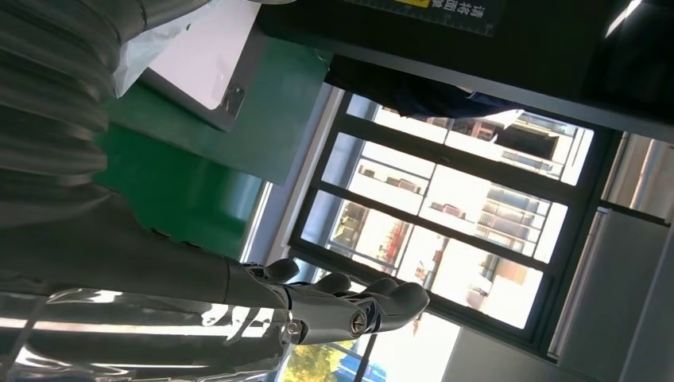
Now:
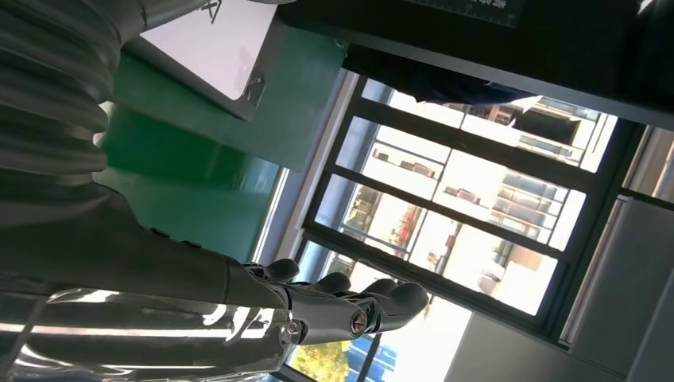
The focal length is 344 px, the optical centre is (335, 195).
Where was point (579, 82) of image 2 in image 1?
[557, 90]
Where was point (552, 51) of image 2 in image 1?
[530, 60]
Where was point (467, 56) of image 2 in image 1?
[447, 65]
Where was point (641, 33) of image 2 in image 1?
[613, 42]
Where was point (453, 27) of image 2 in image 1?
[433, 37]
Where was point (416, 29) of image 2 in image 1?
[397, 39]
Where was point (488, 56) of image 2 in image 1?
[468, 65]
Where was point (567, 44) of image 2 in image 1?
[545, 53]
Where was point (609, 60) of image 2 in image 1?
[585, 69]
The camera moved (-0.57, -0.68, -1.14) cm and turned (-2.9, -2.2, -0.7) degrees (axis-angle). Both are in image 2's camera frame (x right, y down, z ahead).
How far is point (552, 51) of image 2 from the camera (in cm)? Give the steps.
Match in image 1: (530, 60)
Lens distortion: small
Without the rotation = (530, 60) rotated by (2.9, 2.2, 0.7) degrees = (554, 39)
Parallax in y = 39 − 51 = -12 px
Pixels from centre = 39 − 195 = -156 px
Depth = (focal length × move down − pixels from centre × move ahead) ÷ parallax = (344 × (-0.68) − (-156) × (-1.14)) ÷ (-12) = (-233.92 − 177.84) ÷ (-12) = -411.76 ÷ (-12) = 34.3 cm
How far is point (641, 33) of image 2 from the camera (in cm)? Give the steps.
Match in image 1: (613, 42)
Lens distortion: small
Without the rotation = (613, 42) rotated by (2.9, 2.2, 0.7) degrees = (645, 19)
Parallax in y = 19 − 33 = -14 px
Pixels from centre = 19 − 195 = -176 px
Depth = (focal length × move down − pixels from centre × move ahead) ÷ parallax = (344 × (-0.68) − (-176) × (-1.14)) ÷ (-14) = (-233.92 − 200.64) ÷ (-14) = -434.56 ÷ (-14) = 31.0 cm
